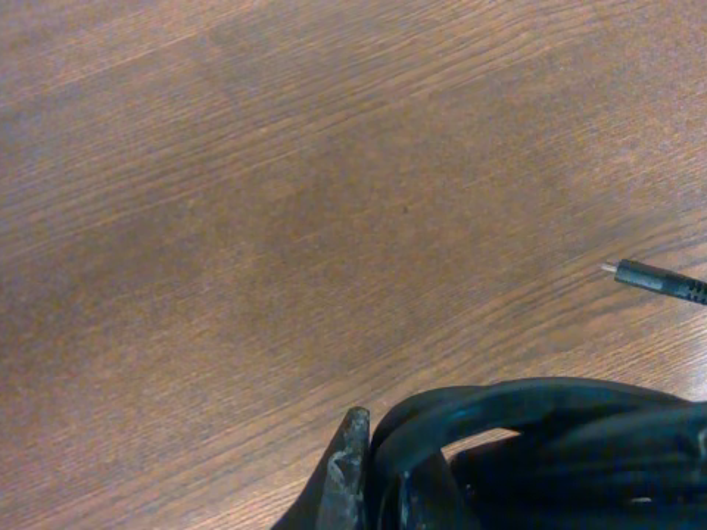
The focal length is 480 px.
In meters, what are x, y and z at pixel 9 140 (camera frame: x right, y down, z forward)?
(-0.219, -0.080, 0.324)

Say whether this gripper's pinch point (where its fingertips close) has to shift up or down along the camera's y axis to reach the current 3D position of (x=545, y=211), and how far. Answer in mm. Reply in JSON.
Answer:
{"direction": "up", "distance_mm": 65}

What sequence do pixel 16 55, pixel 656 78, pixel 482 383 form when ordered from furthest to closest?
1. pixel 16 55
2. pixel 656 78
3. pixel 482 383

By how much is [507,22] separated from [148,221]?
25.5 centimetres

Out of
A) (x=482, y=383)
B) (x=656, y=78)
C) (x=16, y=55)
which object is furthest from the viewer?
(x=16, y=55)

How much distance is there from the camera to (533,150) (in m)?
0.275

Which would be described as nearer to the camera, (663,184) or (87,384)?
(663,184)

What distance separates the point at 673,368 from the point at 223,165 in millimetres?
283

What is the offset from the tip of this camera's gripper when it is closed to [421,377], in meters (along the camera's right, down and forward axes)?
(0.030, 0.027, 0.163)

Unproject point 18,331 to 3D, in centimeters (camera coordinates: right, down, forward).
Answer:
(-19.5, 3.9, 29.5)

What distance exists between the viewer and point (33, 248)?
306 millimetres

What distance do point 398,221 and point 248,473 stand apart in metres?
0.161

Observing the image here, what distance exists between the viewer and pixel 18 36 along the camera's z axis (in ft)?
1.115

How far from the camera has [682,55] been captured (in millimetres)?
274

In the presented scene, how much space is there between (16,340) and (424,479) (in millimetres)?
308

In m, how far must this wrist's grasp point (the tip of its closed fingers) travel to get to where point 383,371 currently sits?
0.169

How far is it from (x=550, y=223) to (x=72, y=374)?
28.6cm

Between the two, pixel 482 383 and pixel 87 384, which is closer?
pixel 482 383

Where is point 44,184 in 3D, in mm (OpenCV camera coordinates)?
(-191, -50, 314)

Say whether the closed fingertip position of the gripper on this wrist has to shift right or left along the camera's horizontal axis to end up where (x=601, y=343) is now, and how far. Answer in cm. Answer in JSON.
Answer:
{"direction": "right", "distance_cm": 12.7}

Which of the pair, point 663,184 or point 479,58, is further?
point 479,58

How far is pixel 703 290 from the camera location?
24.6 cm

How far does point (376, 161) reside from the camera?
0.941 ft

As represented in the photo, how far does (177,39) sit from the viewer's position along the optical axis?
1.060ft

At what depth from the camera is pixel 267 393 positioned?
0.880ft

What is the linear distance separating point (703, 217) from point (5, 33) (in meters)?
0.460

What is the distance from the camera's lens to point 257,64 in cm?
31.2
